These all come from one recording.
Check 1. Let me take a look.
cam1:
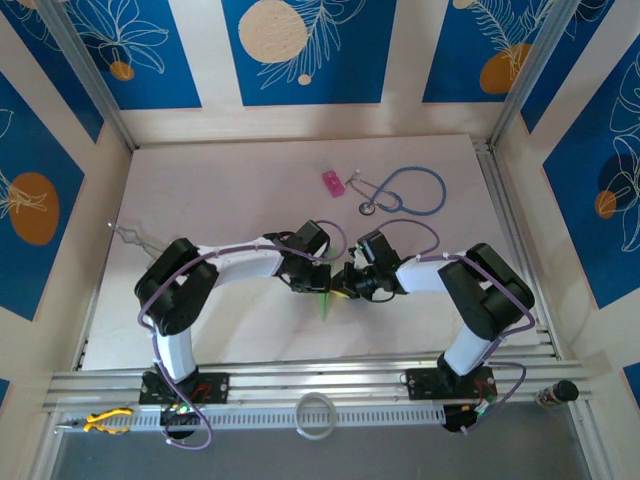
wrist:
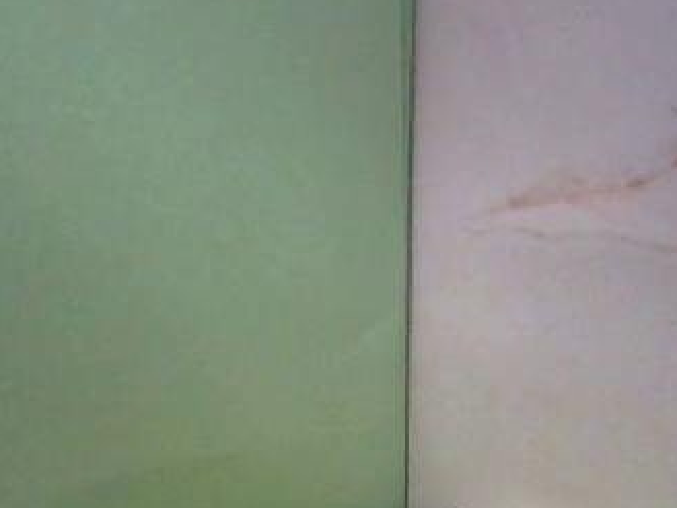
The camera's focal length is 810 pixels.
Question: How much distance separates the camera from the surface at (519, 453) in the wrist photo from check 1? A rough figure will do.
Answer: Approx. 3 inches.

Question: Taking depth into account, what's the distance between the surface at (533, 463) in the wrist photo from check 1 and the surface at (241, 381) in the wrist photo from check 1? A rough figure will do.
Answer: Approx. 1 inch.

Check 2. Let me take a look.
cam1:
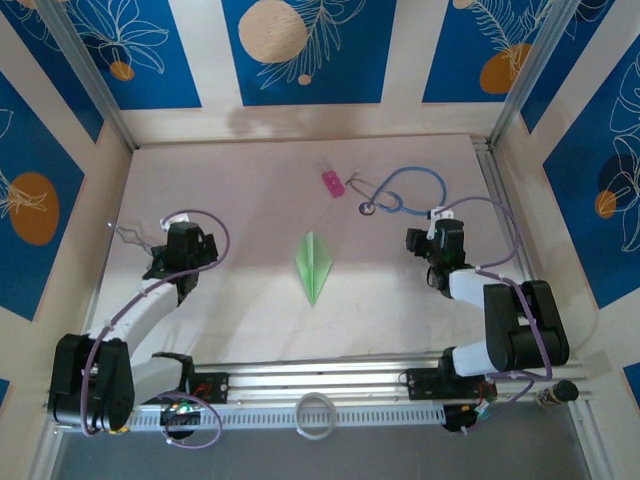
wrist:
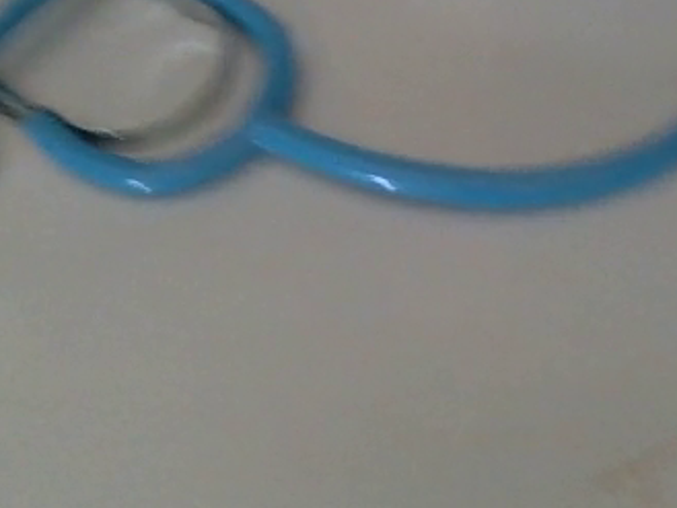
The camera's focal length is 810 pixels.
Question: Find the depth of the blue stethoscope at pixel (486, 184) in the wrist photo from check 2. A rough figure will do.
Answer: Approx. 7 inches.

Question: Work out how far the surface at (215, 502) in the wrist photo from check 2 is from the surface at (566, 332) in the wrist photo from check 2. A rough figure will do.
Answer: Approx. 3 inches.

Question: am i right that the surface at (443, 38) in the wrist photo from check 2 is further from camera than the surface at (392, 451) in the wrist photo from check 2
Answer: Yes.

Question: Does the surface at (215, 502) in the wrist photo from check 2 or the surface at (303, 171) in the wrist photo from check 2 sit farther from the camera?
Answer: The surface at (303, 171) in the wrist photo from check 2.

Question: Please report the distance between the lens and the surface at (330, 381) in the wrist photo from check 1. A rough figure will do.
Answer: Approx. 3 inches.

